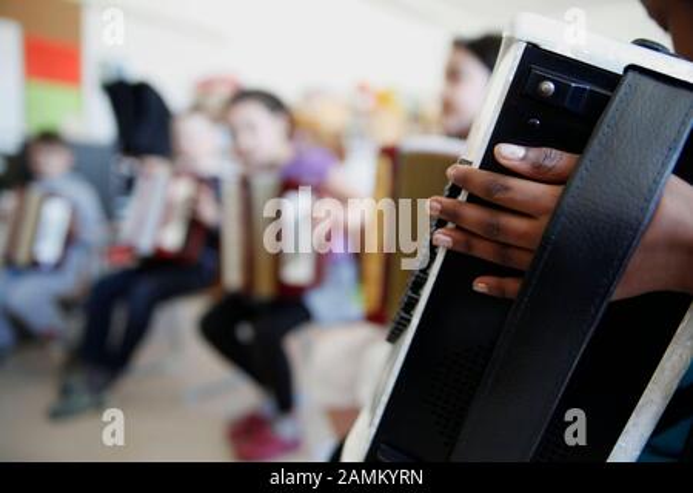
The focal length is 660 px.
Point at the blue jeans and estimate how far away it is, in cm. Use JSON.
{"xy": [136, 305], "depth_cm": 220.3}
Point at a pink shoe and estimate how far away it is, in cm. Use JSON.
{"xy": [264, 446], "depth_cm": 190.7}
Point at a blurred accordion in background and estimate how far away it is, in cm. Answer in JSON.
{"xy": [401, 184], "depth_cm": 147.9}
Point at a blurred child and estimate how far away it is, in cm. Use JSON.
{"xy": [276, 316], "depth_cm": 197.7}
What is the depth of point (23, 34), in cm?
248.3
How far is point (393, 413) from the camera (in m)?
0.929
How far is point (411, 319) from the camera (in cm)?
90.4
